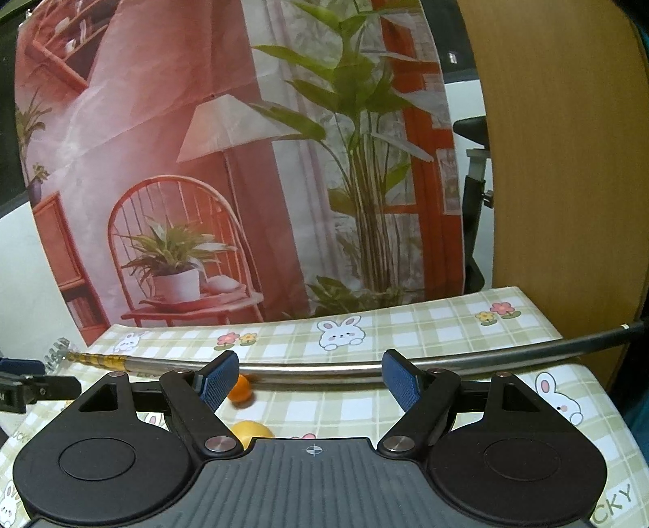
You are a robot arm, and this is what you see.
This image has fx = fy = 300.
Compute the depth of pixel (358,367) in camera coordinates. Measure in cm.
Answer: 35.3 cm
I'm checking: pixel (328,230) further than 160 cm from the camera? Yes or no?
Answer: no
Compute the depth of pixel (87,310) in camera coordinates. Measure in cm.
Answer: 81.7 cm
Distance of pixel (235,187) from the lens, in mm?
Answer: 645 mm
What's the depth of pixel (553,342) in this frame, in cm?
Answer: 28.6 cm
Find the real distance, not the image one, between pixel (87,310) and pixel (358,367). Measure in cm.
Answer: 93.7 cm
